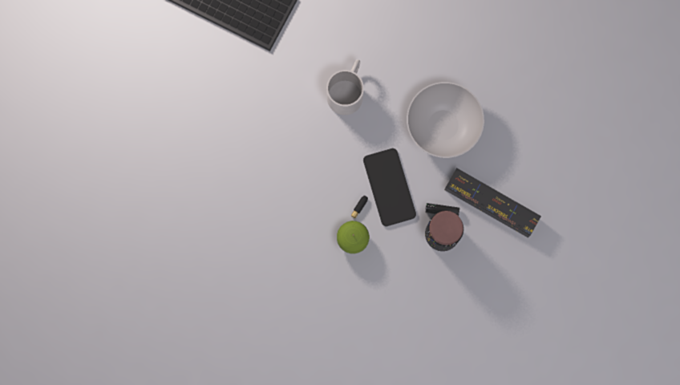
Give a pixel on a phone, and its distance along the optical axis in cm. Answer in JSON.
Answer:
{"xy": [389, 187], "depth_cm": 271.7}

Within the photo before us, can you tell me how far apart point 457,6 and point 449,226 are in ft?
1.660

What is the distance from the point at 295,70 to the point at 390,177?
309 millimetres

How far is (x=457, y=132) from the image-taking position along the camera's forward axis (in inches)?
107.86

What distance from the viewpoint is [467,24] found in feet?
9.126

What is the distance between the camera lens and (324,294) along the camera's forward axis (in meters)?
2.689

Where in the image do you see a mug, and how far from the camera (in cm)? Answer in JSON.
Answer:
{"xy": [346, 91], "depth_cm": 275.3}

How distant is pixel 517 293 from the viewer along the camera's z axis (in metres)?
2.691

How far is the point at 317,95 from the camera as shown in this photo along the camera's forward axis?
108.50 inches

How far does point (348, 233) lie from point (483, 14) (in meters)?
0.569

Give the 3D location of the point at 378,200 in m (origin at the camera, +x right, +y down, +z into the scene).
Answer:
(0.080, 0.016, 2.712)

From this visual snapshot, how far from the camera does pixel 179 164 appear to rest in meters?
2.731

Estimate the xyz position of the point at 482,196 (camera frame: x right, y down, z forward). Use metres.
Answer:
(0.295, 0.007, 2.687)

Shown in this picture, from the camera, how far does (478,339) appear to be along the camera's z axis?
8.777 feet

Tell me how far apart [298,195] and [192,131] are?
0.864 ft

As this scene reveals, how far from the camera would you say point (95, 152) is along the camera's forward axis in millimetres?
2734
